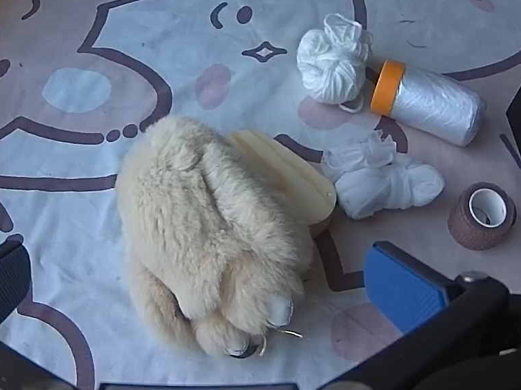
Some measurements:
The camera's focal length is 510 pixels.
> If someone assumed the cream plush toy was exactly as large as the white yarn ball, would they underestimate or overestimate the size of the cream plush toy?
underestimate
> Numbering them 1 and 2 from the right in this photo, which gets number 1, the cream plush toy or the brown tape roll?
the brown tape roll
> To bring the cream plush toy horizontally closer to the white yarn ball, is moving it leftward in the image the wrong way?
yes
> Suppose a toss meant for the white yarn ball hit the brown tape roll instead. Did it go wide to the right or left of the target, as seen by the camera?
right
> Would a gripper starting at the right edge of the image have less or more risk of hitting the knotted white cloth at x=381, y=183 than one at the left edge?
more
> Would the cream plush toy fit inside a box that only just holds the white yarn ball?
no
